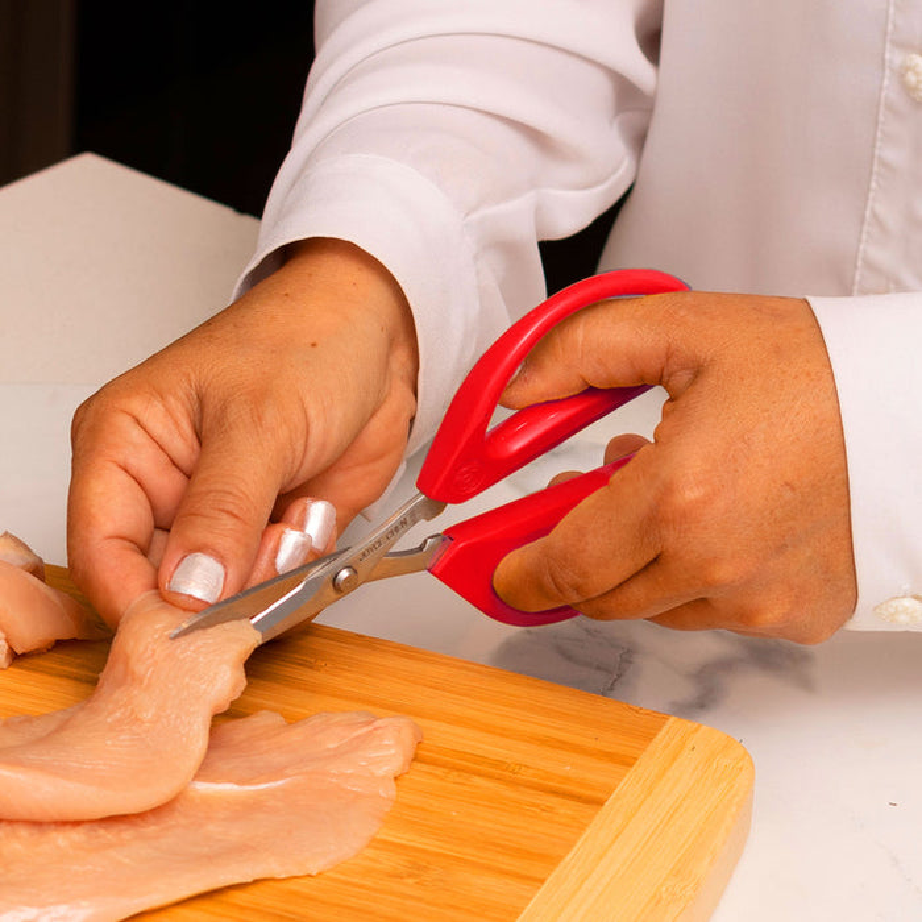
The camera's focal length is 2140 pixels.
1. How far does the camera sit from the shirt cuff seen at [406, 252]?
Roughly 59.0 centimetres.
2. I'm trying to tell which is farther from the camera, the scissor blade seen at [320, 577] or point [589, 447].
Point [589, 447] is further away.
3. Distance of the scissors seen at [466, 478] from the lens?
Maybe 52.8 centimetres.
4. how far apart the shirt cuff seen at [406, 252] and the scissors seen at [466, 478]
Straight line: 9.0 centimetres.
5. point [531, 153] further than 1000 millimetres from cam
no
